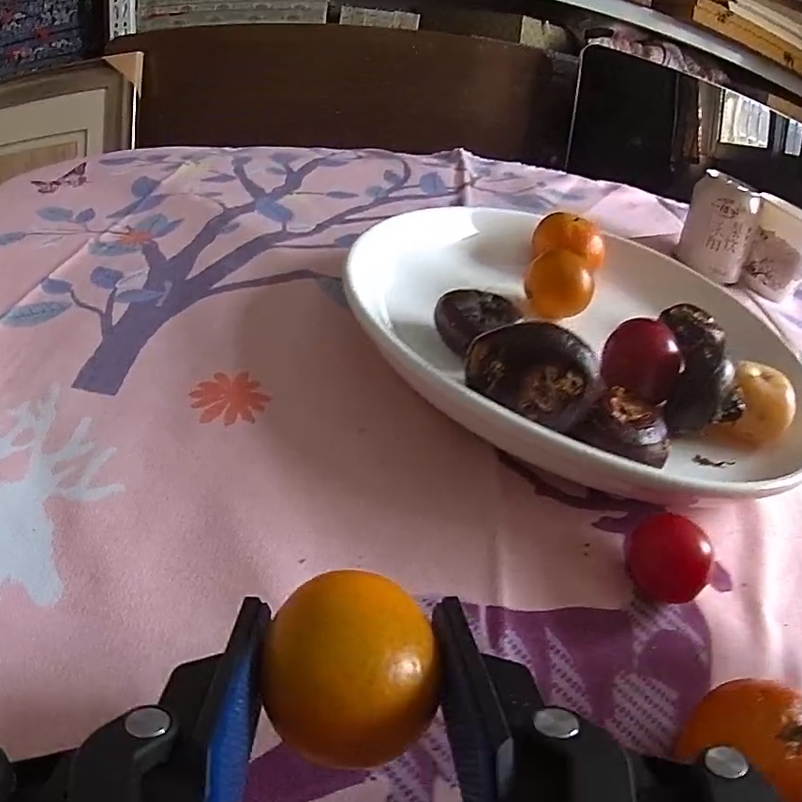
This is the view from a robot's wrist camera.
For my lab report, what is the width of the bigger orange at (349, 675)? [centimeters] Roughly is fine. 3 cm
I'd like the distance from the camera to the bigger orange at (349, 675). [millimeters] 95 mm
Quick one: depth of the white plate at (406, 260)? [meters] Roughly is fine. 0.29 m
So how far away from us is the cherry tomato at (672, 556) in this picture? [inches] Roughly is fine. 6 in
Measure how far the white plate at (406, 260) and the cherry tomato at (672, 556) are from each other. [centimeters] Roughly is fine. 21 cm
